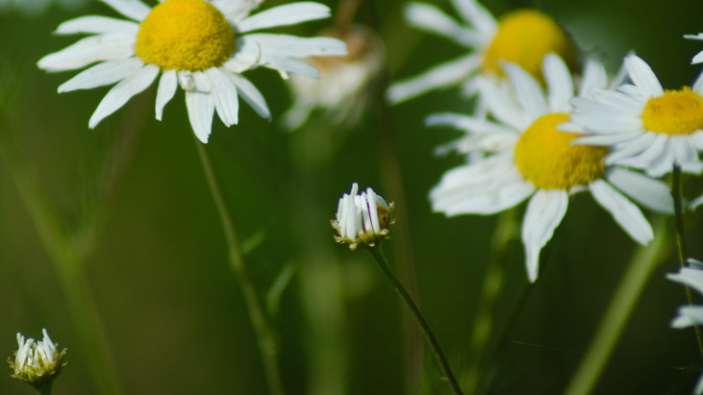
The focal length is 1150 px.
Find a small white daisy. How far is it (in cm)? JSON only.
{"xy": [188, 46], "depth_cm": 12.6}
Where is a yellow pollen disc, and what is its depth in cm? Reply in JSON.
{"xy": [185, 35], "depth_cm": 12.6}
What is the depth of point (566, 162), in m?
0.124
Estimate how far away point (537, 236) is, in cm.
12.3
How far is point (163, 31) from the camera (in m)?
0.127
